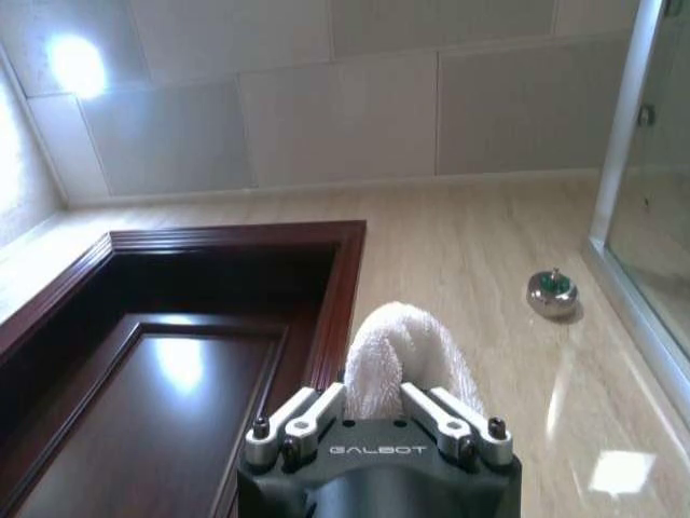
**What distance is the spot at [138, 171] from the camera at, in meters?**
1.295m.

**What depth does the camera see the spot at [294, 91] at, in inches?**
43.7in.

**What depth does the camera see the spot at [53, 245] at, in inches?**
46.7in.

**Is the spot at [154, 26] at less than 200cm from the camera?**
Yes.

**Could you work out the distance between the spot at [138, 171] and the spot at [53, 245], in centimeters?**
32.9cm.

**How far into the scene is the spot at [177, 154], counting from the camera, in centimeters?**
125.0cm.

